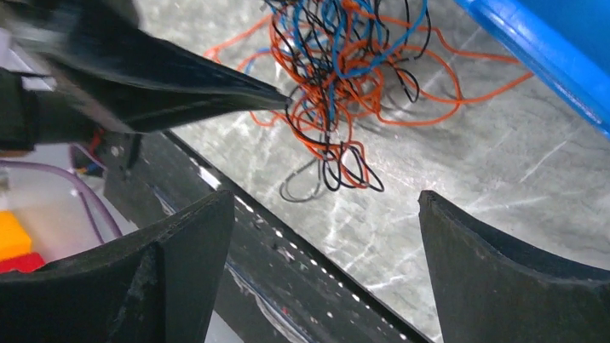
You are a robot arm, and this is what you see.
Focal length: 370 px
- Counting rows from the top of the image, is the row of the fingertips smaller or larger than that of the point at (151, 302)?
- smaller
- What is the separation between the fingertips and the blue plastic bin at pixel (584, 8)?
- 15.6 cm
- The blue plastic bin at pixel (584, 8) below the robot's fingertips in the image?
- no
